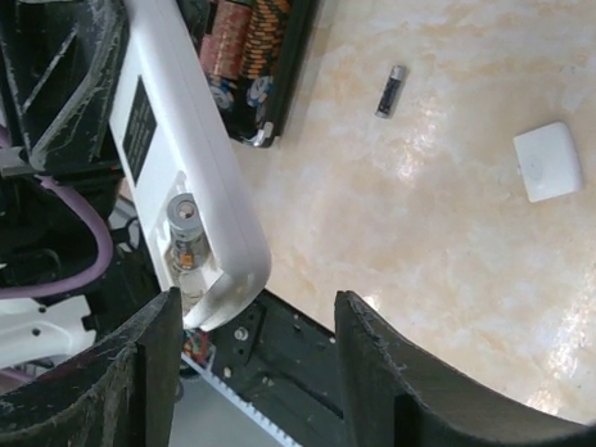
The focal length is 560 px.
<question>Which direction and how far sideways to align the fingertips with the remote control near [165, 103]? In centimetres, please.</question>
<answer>2.4 centimetres to the left</answer>
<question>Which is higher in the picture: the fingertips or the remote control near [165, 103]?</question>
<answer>the remote control near [165, 103]</answer>
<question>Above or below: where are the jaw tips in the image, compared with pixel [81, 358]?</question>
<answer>above</answer>
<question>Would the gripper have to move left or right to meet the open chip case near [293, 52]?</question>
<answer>right</answer>
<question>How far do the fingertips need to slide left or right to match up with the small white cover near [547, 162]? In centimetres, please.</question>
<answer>19.5 centimetres to the right</answer>
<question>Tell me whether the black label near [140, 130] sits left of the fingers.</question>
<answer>yes</answer>
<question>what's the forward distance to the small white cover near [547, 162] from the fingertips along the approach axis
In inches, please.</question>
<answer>around 7.8 inches</answer>
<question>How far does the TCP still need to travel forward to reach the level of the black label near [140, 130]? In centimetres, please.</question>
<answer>around 4.7 centimetres</answer>
